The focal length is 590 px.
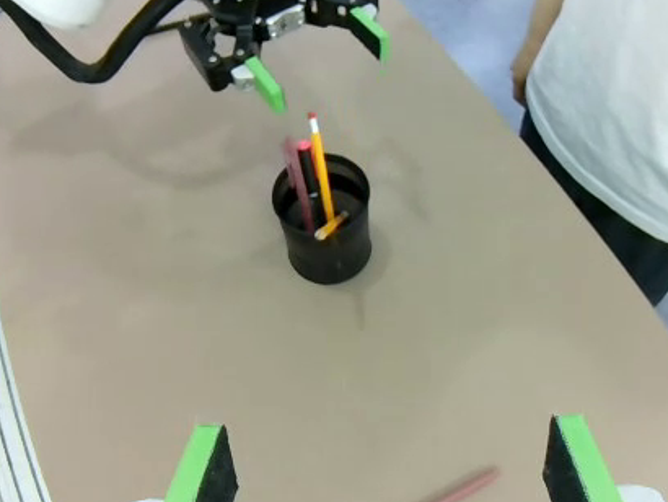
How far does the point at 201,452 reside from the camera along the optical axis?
138 millimetres

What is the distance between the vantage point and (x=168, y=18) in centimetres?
76.8

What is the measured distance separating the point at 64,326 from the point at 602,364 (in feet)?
1.733

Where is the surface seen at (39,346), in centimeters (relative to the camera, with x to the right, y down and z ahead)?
(-30.3, 9.5, 55.3)

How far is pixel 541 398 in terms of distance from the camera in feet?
1.621

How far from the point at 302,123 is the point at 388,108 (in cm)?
9.9

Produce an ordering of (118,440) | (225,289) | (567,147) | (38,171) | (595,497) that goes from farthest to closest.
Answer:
(567,147) > (38,171) > (225,289) > (118,440) > (595,497)

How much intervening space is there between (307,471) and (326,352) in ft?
0.358

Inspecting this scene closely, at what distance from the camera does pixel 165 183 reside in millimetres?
634

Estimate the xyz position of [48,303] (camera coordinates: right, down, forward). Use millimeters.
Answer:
(-302, 54, 575)

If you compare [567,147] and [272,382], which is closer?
[272,382]

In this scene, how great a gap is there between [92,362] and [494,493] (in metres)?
0.393

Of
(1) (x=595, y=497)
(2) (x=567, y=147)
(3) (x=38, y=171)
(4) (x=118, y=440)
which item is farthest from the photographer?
(2) (x=567, y=147)

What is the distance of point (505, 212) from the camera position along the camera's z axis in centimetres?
58.6

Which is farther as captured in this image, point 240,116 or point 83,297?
point 240,116

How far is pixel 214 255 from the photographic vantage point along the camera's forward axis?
58.7 cm

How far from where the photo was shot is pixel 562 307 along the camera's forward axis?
53.3cm

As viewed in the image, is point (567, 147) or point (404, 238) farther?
point (567, 147)

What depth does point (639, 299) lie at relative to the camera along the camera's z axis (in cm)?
52.9

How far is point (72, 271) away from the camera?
591 millimetres

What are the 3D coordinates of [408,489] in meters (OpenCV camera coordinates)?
(0.060, 0.201, 0.468)

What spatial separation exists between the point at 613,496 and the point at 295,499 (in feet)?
1.350

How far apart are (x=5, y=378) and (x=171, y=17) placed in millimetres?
535
